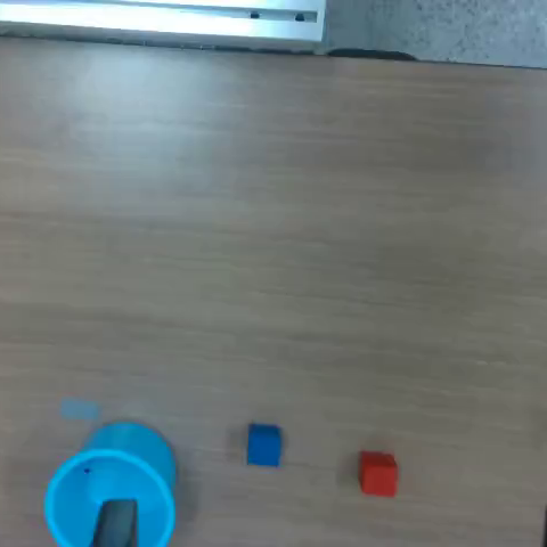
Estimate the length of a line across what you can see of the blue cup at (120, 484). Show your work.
Physical span ≈ 9.5 cm
Edges: (49, 484), (174, 484)
Apparent span = 174 - 49 = 125 px
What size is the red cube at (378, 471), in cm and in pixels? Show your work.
Physical span ≈ 3.3 cm
Edges: (377, 495), (380, 453)
Apparent span = √((380 - 377)² + (495 - 453)²) = 42 px
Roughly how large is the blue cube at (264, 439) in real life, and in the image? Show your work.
Physical span ≈ 3.2 cm
Edges: (263, 464), (265, 425)
Apparent span = √((265 - 263)² + (464 - 425)²) = 39 px
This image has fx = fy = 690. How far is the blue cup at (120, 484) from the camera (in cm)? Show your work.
Depth = focal length × physical span / apparent span = 690 × 9.5 / 125 = 52.4 cm
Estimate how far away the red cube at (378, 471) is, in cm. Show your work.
Depth = focal length × physical span / apparent span = 690 × 3.3 / 42 = 54.2 cm
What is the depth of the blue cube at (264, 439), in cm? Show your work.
Depth = focal length × physical span / apparent span = 690 × 3.2 / 39 = 56.6 cm
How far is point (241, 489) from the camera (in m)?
0.595
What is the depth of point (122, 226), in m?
0.558
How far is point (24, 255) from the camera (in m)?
0.571
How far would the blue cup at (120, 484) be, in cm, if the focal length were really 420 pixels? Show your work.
Depth = focal length × physical span / apparent span = 420 × 9.5 / 125 = 31.9 cm
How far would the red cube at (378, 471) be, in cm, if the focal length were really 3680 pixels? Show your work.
Depth = focal length × physical span / apparent span = 3680 × 3.3 / 42 = 289.1 cm
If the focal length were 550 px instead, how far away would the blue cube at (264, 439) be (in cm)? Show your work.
Depth = focal length × physical span / apparent span = 550 × 3.2 / 39 = 45.1 cm
